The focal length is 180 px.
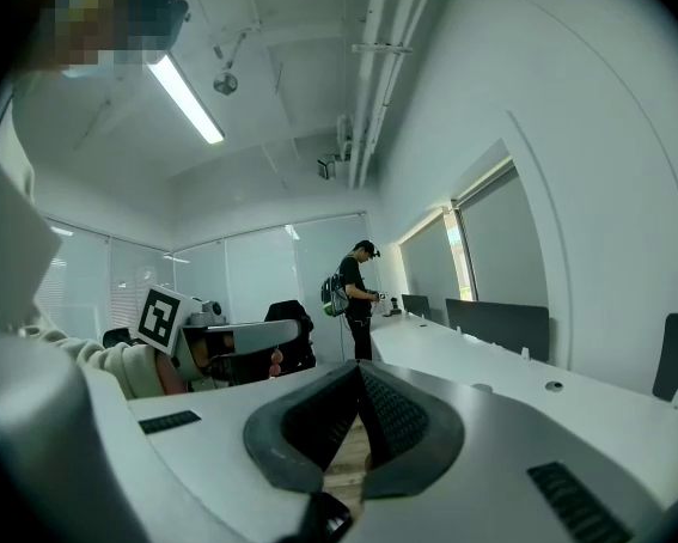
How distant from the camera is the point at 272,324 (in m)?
0.20

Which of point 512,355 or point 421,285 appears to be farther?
point 421,285

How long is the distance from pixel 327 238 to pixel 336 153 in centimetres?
150.7

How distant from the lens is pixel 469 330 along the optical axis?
938 mm

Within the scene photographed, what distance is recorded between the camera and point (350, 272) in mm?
1749

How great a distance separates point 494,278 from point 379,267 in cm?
172.5

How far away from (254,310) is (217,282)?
2.502 ft

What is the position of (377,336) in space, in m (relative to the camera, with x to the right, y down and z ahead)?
(0.332, 0.579, 1.516)

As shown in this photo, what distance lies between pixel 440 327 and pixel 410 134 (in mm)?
1753

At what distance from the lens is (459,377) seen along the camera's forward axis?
0.61m

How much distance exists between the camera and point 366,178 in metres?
2.75

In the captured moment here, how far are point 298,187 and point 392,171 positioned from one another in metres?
1.51

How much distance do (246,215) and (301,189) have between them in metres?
0.97

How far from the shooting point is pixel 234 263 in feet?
8.70

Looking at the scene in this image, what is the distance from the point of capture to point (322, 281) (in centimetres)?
263.4

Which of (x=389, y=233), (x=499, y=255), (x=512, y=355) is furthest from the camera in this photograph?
(x=389, y=233)

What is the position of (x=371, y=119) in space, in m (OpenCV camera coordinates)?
(0.286, -1.523, 1.472)

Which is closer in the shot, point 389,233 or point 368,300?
point 368,300

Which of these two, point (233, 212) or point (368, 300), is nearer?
point (368, 300)

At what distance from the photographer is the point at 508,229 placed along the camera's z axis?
30.64 inches

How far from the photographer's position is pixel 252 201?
107.15 inches

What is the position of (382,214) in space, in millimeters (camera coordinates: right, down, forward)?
(662, -892, 2694)

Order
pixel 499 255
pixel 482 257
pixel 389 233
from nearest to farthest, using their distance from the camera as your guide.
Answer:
pixel 499 255
pixel 482 257
pixel 389 233
